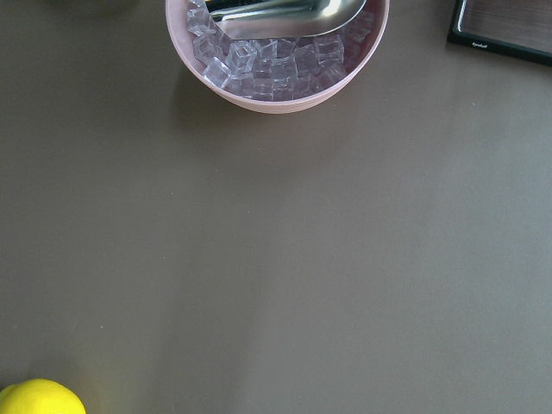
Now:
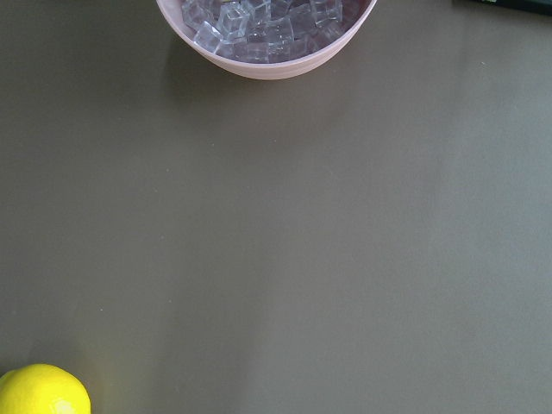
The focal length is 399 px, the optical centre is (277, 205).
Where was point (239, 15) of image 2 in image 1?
[247, 52]
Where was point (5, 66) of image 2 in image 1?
[19, 87]
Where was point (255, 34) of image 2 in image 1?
[262, 70]
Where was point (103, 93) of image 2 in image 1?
[113, 117]
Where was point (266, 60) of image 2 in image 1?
[271, 96]
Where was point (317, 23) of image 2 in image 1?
[320, 63]
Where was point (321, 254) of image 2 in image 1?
[316, 279]
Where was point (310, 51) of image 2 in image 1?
[313, 89]
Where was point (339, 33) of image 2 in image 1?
[339, 73]
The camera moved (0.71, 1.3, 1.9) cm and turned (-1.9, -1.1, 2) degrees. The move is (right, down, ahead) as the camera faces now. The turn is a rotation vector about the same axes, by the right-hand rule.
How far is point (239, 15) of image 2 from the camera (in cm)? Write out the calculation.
Match in image 1: (247, 52)
Lens distortion: small
Without the rotation = (247, 52) rotated by (1.9, 1.1, -2) degrees = (249, 38)
Disparity in y = 38 − 15 = 23 px
Pixels from centre = 38 − 205 = -167 px
Depth = (focal length × move down − pixels from centre × move ahead) ÷ disparity = (399 × 1.3 − (-167) × 1.9) ÷ 23 = (518.7 − (-317.3)) ÷ 23 = 836 ÷ 23 = 36.3 cm
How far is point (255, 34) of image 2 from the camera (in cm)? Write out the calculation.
Match in image 1: (262, 70)
Lens distortion: small
Without the rotation = (262, 70) rotated by (1.9, 1.1, -2) degrees = (265, 56)
Disparity in y = 56 − 34 = 22 px
Pixels from centre = 56 − 205 = -149 px
Depth = (focal length × move down − pixels from centre × move ahead) ÷ disparity = (399 × 1.3 − (-149) × 1.9) ÷ 22 = (518.7 − (-283.1)) ÷ 22 = 801.8 ÷ 22 = 36.4 cm
